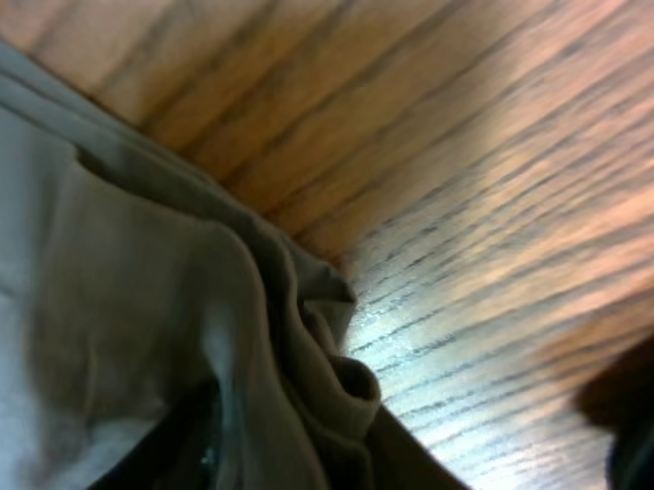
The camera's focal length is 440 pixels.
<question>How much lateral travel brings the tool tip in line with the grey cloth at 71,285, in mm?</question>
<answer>left: 43</answer>
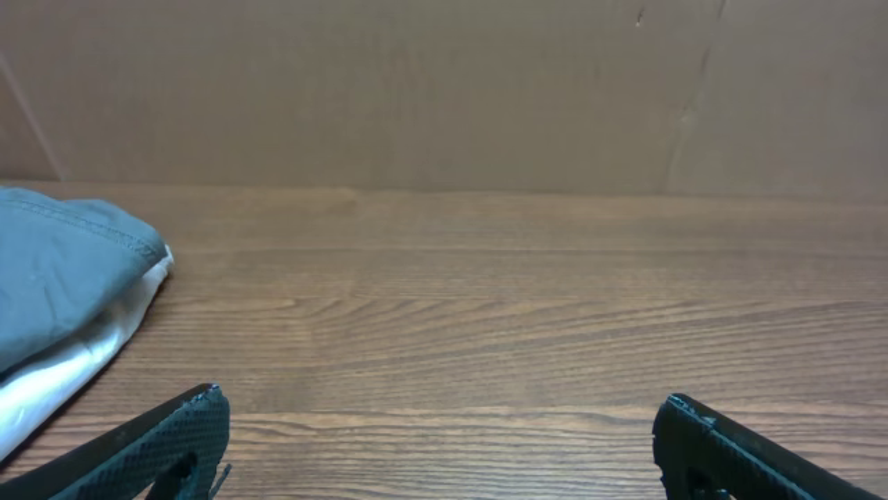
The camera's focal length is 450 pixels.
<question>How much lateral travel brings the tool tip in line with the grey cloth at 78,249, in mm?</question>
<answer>left: 244</answer>
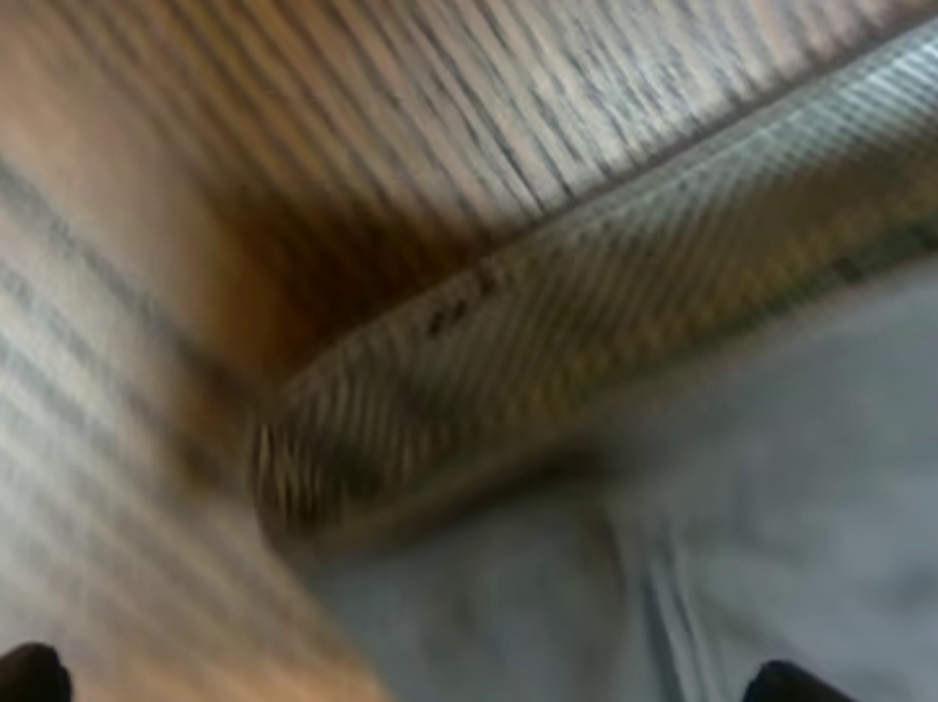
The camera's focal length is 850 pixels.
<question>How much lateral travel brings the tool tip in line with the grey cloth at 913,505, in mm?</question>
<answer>right: 77</answer>
